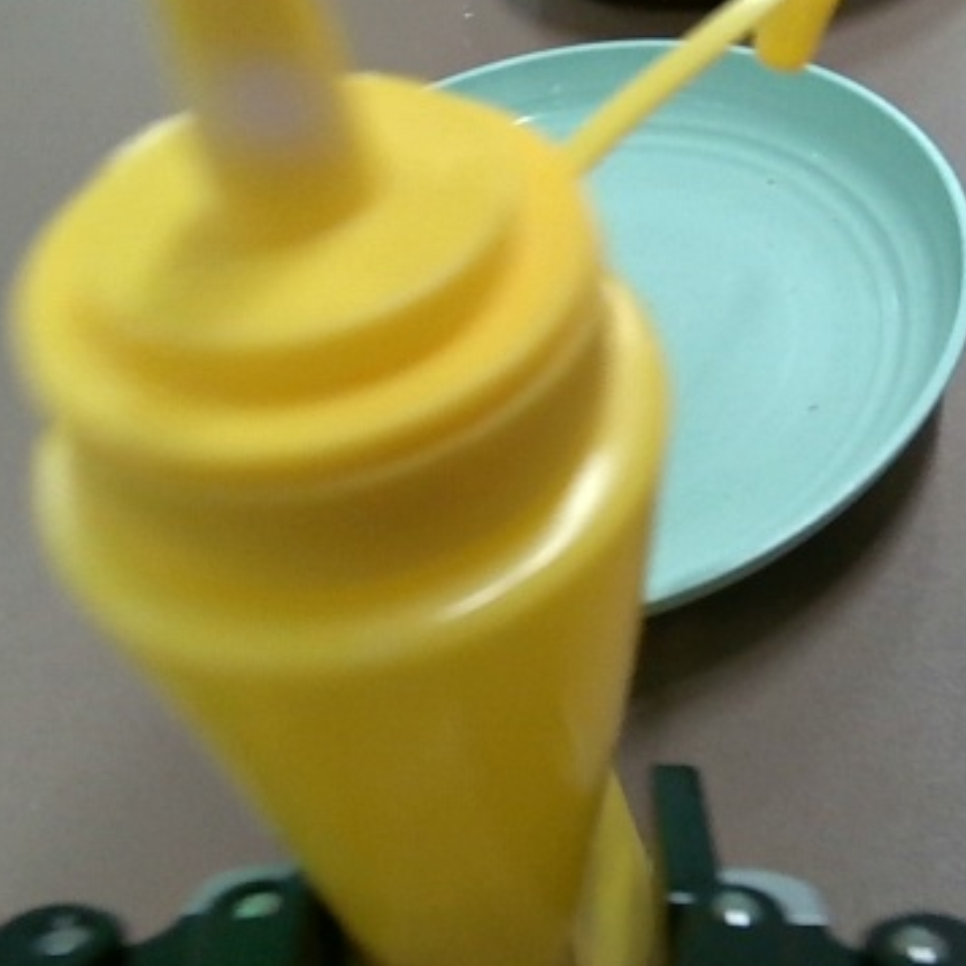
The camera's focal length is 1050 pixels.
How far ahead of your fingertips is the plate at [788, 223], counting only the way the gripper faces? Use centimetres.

roughly 12.6 cm

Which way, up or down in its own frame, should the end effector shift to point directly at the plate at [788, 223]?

up

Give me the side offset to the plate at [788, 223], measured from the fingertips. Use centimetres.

right: 6.2 cm

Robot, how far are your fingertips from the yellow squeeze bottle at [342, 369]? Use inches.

roughly 4.7 in

